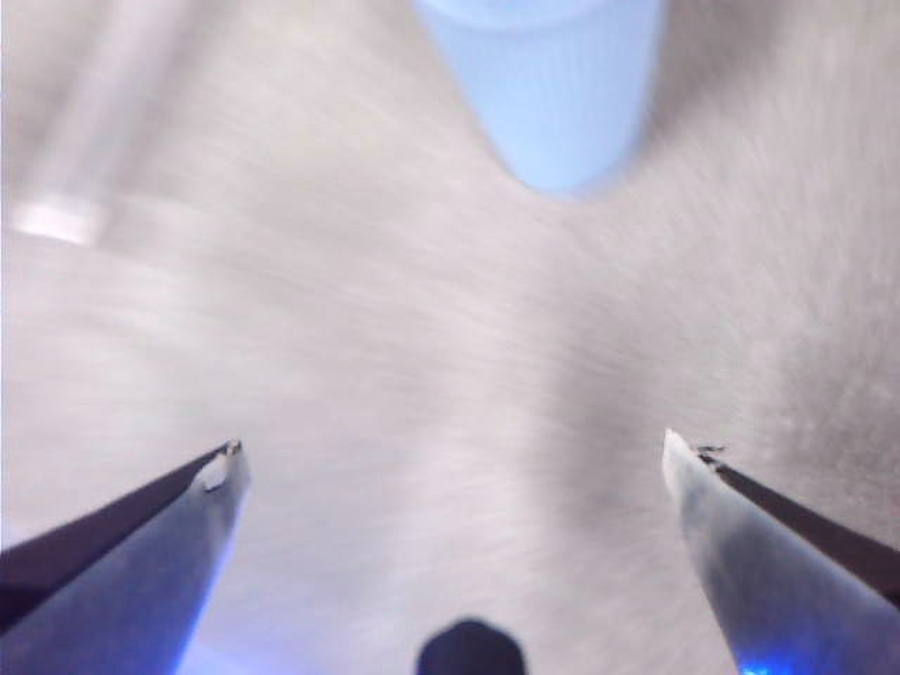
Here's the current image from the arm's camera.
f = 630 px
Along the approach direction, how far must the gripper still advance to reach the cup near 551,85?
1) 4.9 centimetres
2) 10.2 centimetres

2

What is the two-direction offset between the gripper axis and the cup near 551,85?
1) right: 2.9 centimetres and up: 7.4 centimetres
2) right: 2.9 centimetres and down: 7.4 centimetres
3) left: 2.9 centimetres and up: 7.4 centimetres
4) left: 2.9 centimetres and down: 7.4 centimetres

1

